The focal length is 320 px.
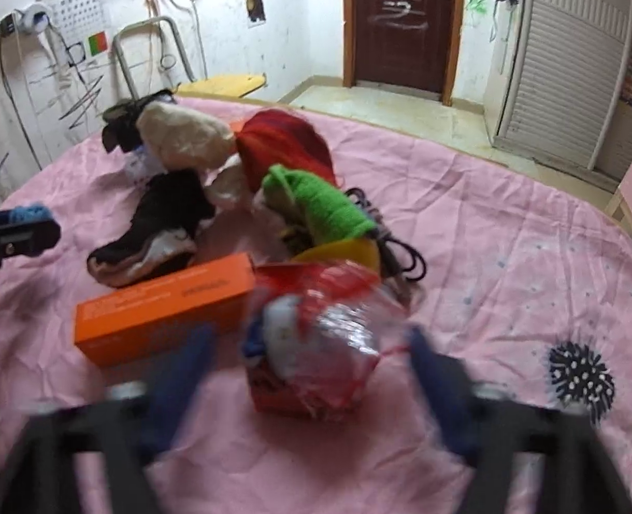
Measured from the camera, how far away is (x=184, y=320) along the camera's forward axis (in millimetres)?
125

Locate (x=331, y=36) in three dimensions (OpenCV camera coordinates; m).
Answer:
(0.134, -1.773, 2.132)

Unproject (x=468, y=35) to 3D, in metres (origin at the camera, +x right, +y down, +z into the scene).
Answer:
(1.138, -1.626, 1.735)

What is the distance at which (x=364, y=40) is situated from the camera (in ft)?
6.895

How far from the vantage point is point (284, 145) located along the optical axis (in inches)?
6.96

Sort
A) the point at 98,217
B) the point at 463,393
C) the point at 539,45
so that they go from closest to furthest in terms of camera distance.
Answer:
the point at 463,393
the point at 98,217
the point at 539,45

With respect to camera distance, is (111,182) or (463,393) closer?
(463,393)

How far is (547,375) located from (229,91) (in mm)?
1074

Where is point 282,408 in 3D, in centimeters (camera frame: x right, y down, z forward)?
(-1.2, 5.6, 10.9)

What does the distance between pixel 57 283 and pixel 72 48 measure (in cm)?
99.1

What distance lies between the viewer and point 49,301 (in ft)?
0.482

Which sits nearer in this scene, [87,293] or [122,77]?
[87,293]

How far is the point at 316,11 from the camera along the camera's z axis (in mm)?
1984

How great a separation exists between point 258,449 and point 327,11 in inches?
107.63

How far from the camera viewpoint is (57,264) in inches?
6.60

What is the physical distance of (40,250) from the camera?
14.0 centimetres

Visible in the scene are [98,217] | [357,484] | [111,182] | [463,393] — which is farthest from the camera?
[111,182]

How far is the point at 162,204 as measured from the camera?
0.503 ft

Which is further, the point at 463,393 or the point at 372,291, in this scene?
the point at 372,291

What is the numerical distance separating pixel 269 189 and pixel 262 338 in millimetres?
71

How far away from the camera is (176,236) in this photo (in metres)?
0.151

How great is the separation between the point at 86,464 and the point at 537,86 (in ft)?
7.168

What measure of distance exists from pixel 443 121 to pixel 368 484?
2.330 m
